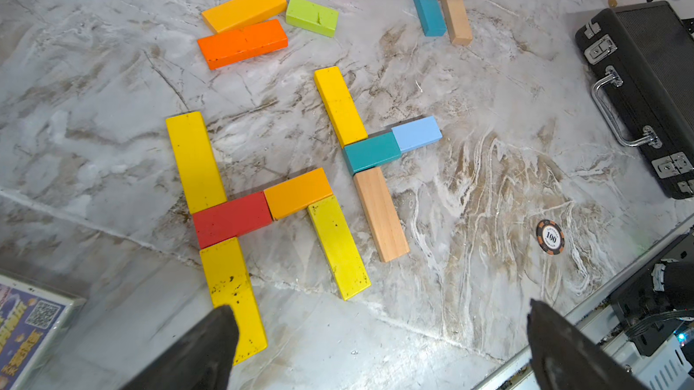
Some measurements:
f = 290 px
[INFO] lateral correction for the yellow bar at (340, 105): Left.
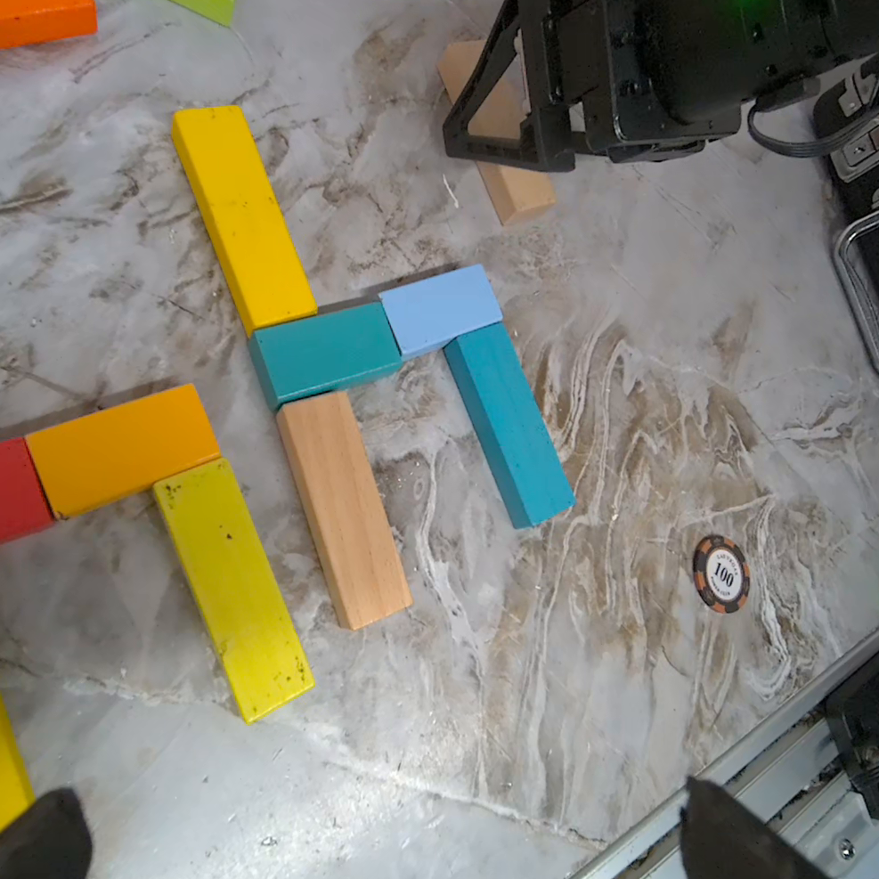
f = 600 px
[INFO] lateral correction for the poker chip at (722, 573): Right.
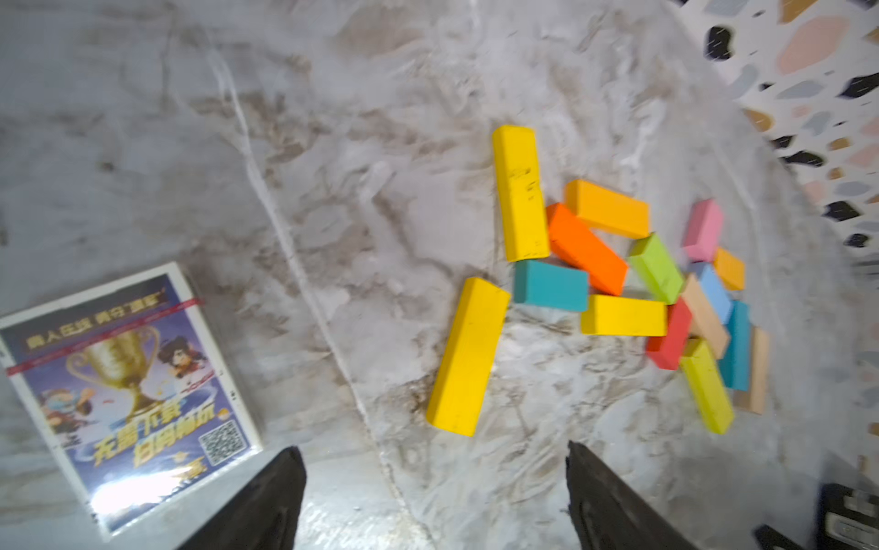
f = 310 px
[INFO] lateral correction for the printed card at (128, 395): Left.
